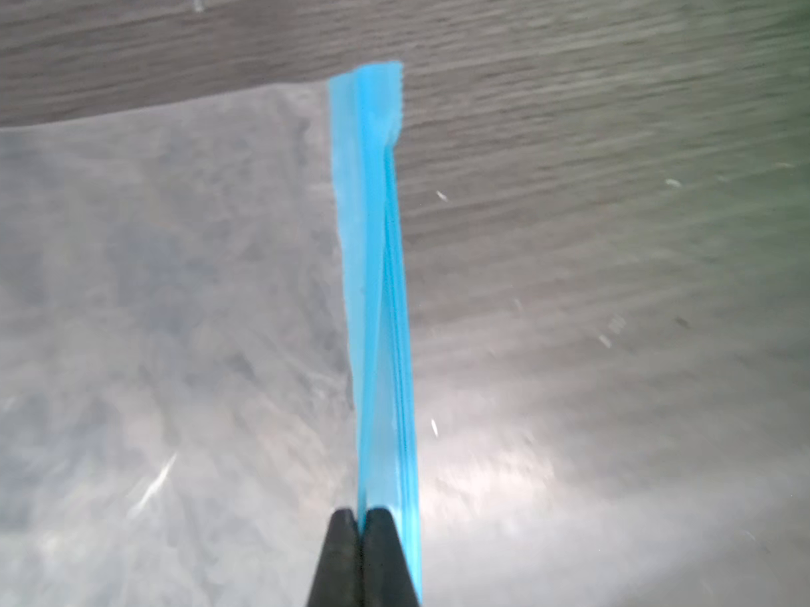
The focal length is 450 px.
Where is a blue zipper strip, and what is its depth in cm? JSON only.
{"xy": [378, 380], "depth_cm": 12.2}
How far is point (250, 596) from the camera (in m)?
0.128
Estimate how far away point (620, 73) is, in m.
0.115
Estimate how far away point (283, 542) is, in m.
0.127
